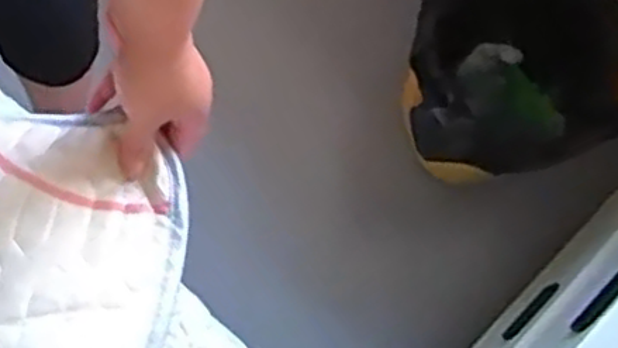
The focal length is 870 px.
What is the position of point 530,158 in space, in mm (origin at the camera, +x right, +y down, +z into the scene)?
(219, -16, 902)

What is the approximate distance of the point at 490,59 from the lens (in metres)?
1.13

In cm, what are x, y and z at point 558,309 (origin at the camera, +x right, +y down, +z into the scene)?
(24.7, 13.5, 91.1)

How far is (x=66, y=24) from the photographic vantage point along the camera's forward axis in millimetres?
829

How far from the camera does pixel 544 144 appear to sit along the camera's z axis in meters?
0.91

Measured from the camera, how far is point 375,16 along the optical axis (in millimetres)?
1292

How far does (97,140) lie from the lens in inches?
23.48

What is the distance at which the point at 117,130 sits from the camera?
23.55 inches

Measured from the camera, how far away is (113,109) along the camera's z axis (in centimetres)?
60.0

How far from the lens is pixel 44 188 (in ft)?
1.85

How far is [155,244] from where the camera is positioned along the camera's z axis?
0.58 m

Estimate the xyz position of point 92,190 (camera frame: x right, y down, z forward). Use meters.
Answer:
(-0.147, 0.011, 0.577)
